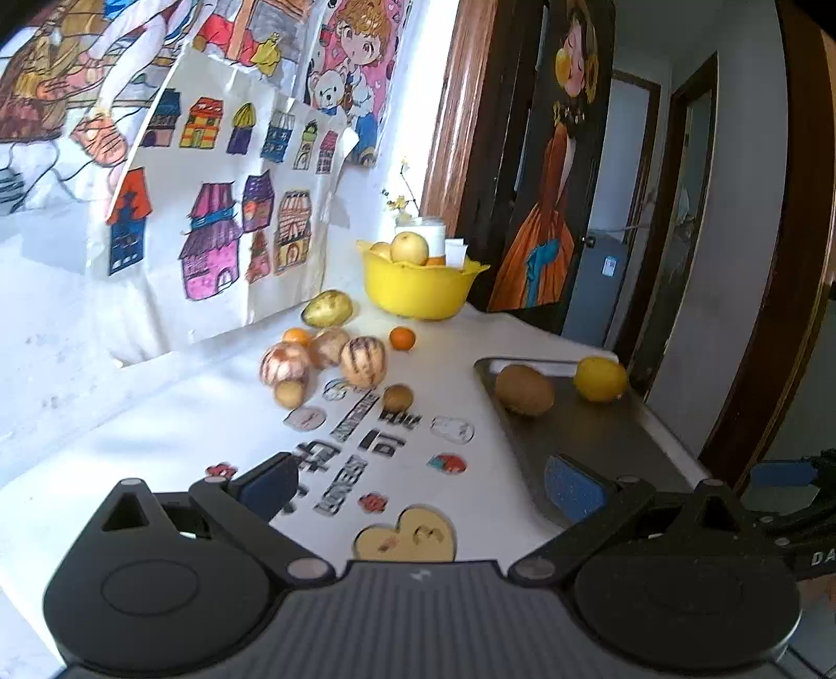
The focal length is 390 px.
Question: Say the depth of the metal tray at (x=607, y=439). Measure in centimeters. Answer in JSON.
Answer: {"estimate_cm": 36.7}

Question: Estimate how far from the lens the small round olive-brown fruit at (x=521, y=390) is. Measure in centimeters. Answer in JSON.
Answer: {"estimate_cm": 37.9}

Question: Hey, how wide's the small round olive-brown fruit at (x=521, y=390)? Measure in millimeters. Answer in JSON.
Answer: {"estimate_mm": 63}

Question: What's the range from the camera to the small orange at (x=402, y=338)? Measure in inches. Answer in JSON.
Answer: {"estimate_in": 19.4}

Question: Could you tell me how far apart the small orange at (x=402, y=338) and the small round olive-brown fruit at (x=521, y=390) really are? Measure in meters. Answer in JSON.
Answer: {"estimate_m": 0.179}

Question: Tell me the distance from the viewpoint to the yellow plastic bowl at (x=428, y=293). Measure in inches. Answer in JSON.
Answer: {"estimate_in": 22.4}

